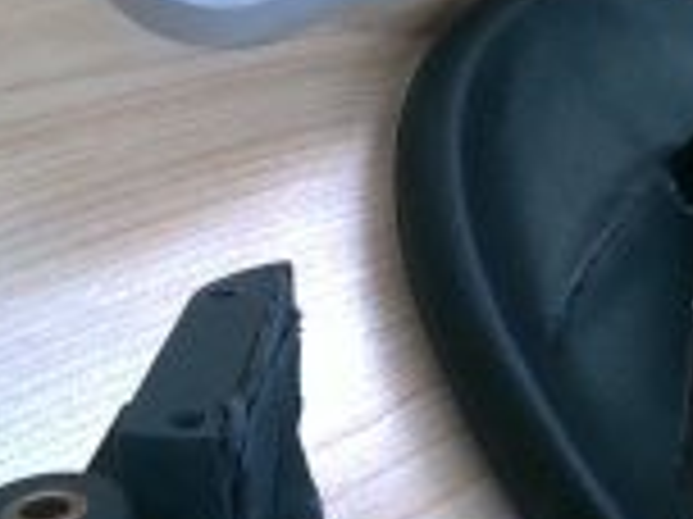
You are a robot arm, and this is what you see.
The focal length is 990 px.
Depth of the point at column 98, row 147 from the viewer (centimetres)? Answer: It's 18.8 cm away.
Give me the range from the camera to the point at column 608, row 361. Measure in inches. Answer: 7.1 in, roughly.
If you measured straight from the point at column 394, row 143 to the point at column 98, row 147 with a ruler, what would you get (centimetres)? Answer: Roughly 5.9 cm in a straight line.
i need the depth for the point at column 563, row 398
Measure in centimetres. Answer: 16.8 cm.
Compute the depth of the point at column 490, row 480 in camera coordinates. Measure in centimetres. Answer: Around 18.0 cm.
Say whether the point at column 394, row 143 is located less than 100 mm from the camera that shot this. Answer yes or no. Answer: No
